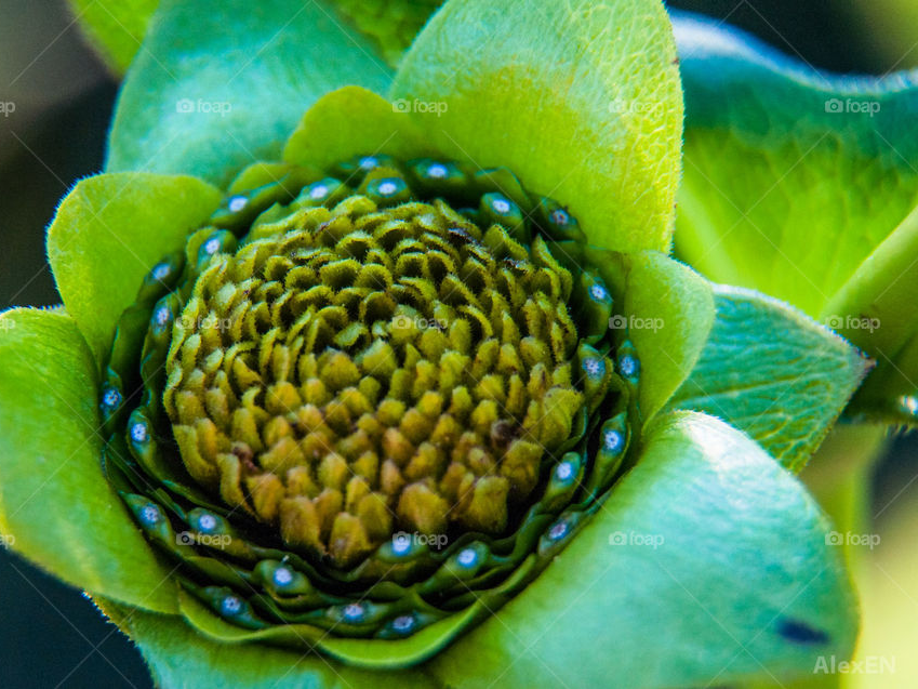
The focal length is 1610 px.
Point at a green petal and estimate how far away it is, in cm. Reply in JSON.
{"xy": [676, 581], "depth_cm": 6.4}
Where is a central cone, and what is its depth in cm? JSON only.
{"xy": [377, 372], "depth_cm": 7.1}
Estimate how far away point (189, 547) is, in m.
0.071
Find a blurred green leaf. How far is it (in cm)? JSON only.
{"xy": [39, 453], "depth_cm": 6.8}
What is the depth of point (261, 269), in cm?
7.6
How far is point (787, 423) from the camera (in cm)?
7.5
